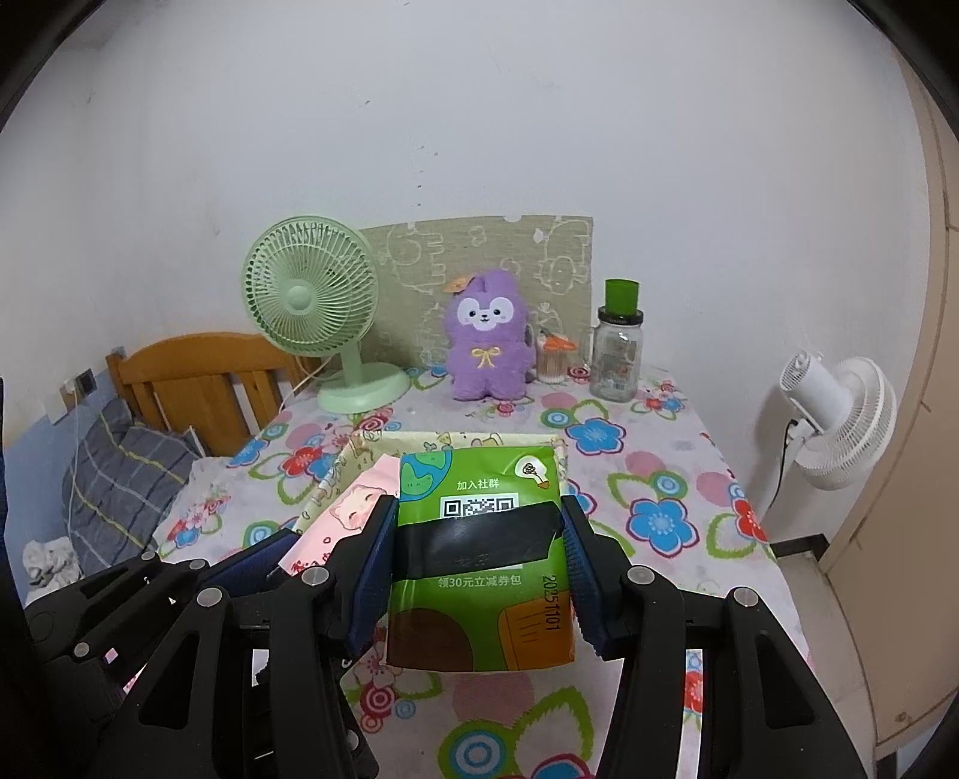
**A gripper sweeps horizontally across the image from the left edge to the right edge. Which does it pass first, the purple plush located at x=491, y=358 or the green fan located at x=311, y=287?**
The green fan.

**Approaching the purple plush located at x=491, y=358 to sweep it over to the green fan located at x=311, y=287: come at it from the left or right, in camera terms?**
Right.

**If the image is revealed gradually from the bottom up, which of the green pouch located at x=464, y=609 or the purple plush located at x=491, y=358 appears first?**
The green pouch.

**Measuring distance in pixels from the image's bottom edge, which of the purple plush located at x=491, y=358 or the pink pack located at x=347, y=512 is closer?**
The pink pack.

